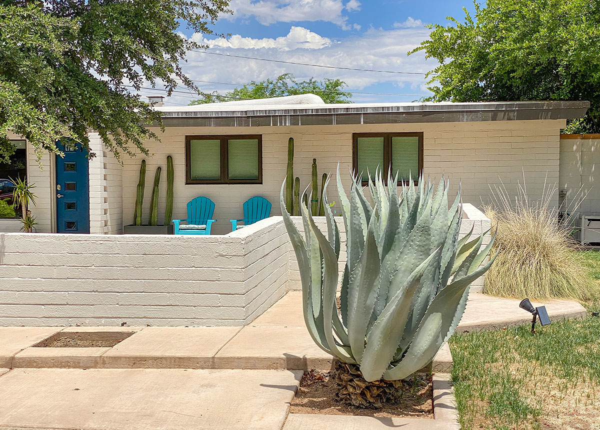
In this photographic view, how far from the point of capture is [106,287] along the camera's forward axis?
5.74m

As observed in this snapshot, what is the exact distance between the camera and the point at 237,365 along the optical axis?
4.59m

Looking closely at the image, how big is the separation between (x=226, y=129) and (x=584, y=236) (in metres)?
7.59

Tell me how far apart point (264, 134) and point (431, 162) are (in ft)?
11.7

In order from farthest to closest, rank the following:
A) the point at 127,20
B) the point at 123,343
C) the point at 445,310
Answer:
the point at 127,20 > the point at 123,343 > the point at 445,310

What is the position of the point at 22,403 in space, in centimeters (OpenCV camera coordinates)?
(-184, 125, 393)

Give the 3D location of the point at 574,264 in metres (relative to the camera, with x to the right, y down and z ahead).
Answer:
(3.57, 0.64, 7.70)

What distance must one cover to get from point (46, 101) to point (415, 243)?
466 cm

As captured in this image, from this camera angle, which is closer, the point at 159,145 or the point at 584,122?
the point at 159,145

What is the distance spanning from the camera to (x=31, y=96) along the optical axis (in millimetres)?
6246

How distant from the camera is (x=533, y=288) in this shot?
7.10 meters

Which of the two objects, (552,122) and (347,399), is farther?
(552,122)

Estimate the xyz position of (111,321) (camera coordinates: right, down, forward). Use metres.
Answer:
(-1.84, 1.03, 5.77)

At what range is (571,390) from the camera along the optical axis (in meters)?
4.20

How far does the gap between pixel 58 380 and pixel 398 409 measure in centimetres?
252

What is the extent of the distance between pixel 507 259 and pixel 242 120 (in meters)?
6.11

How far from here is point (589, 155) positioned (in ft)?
39.4

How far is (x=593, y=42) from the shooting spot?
1209cm

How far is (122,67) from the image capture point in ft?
26.1

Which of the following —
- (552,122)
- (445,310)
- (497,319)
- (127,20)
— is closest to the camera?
(445,310)

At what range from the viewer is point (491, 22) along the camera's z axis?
1569 cm

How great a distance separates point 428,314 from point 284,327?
7.70 feet

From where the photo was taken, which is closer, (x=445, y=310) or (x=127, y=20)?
(x=445, y=310)
